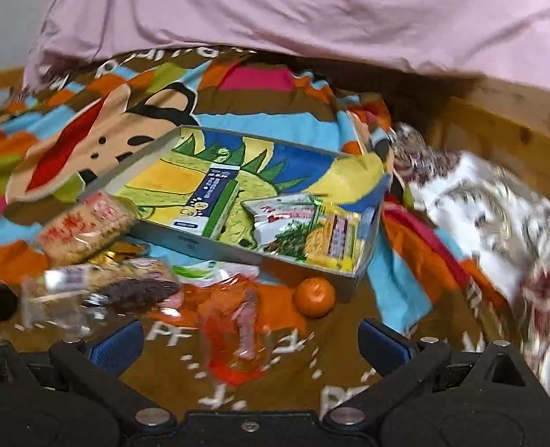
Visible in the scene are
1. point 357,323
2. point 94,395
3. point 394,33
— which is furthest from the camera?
point 394,33

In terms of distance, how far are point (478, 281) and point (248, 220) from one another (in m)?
0.26

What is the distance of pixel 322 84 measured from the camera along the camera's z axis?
0.67 m

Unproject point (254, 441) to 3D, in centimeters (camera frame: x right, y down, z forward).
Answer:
(-0.3, 3.8, 4.8)

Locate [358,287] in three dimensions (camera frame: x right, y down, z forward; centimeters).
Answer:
(8.1, 6.1, 31.1)

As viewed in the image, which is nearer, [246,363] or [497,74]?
[246,363]

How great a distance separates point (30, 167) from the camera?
1.367 feet

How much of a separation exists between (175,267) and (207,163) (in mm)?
248

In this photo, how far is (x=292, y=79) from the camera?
2.084 ft

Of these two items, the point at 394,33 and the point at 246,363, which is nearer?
the point at 246,363

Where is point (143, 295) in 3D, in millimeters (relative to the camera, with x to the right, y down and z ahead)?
(-105, 58, 248)

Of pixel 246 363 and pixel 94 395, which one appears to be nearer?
pixel 94 395

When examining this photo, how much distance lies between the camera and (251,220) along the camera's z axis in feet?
1.29

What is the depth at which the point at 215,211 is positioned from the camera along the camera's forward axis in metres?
0.38

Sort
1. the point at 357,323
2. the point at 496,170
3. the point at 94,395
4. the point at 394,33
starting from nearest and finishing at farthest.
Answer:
1. the point at 94,395
2. the point at 357,323
3. the point at 496,170
4. the point at 394,33

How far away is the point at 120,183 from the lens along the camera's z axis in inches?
17.63

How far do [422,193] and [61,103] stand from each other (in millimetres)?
657

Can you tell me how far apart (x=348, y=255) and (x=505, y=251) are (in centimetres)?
16.9

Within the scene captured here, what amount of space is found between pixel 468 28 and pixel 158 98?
646mm

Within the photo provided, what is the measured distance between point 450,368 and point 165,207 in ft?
1.29

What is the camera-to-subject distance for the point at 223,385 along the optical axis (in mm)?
194

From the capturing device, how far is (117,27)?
0.75m

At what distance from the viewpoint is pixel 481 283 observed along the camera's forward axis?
0.22m
